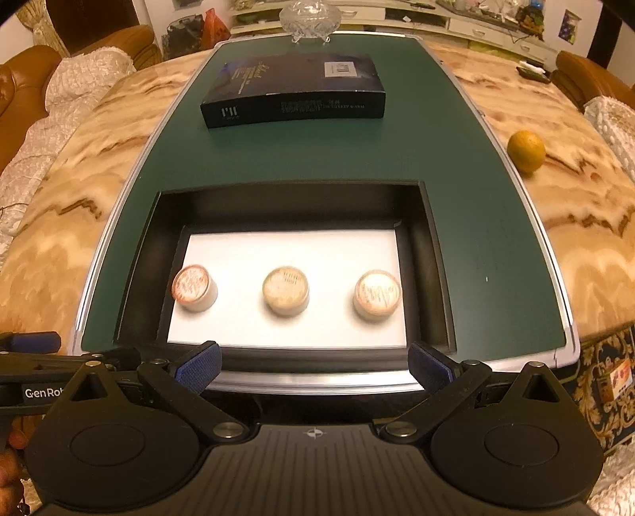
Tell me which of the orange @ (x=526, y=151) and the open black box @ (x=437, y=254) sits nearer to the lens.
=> The open black box.
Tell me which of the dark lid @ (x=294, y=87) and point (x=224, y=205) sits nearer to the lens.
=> Point (x=224, y=205).
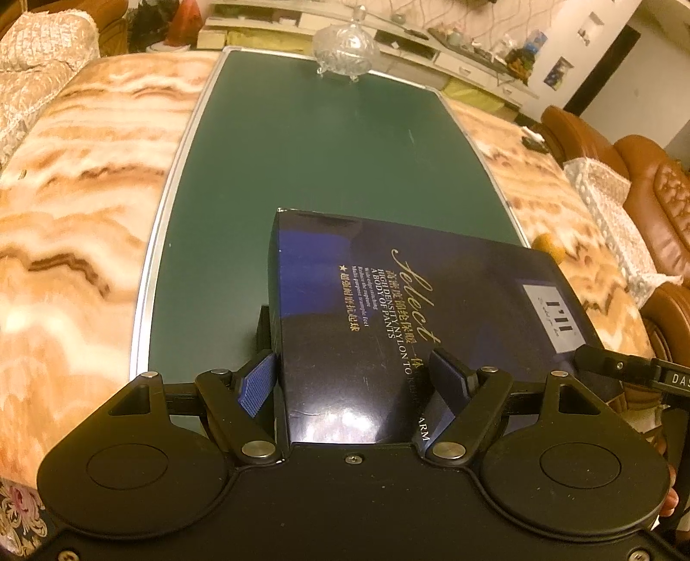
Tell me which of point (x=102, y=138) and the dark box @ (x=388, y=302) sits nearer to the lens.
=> The dark box @ (x=388, y=302).
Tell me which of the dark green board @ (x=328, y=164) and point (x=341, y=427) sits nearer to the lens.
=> Point (x=341, y=427).
